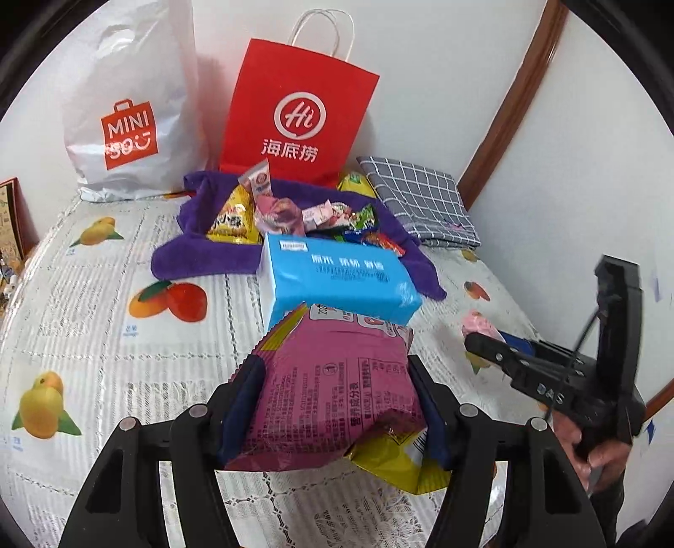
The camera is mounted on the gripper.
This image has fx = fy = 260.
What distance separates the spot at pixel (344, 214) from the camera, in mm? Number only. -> 380
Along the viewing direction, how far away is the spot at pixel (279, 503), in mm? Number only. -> 131
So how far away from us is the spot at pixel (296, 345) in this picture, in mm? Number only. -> 109
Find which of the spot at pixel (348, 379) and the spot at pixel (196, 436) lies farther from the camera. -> spot at pixel (348, 379)
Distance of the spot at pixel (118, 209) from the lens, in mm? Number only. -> 275
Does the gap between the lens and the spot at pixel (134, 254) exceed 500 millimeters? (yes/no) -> No
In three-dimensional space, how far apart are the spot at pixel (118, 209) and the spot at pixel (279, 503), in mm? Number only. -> 417
